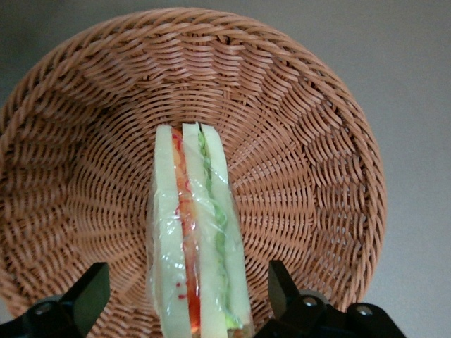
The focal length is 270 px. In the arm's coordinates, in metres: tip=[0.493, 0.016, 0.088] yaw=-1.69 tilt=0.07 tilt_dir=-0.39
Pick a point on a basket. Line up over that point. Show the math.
Basket: at (311, 177)
Going straight down, the gripper lands at: (207, 255)
Offset right in the image ≈ 0.087 m
Offset up in the image ≈ 0.040 m
Image right, in the arm's axes = (cos(yaw), sin(yaw)) = (cos(-1.69), sin(-1.69)) = (-0.119, -0.993)
Image up, in the arm's axes = (-sin(yaw), cos(yaw)) = (0.993, -0.119)
Move = offset right × image right + offset up × image up = 0.087 × (-0.119, -0.993) + 0.040 × (0.993, -0.119) = (0.029, -0.091) m
Goal = tip + move = (0.493, 0.016) + (0.029, -0.091) = (0.522, -0.075) m
Length of the move = √(0.029² + (-0.091)²) = 0.096 m
Lined up to begin with (within 0.02 m)? 0.096 ≥ 0.02, so no
